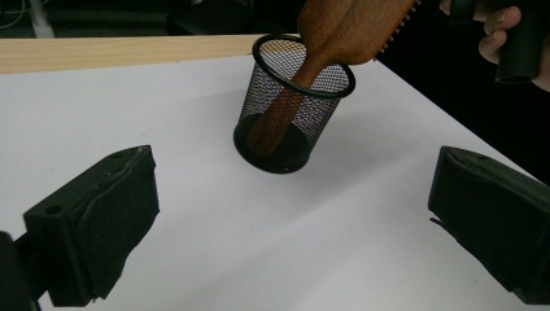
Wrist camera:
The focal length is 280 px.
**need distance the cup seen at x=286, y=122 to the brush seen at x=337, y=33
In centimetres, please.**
9.1 centimetres

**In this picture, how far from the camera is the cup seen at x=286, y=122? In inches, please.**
9.2 inches

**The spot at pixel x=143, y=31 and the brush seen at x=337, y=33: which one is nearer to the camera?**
the brush seen at x=337, y=33

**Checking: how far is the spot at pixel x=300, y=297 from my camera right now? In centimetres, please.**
20.2 centimetres

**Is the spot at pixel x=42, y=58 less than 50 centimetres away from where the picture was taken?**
yep

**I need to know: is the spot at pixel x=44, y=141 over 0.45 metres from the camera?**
nope

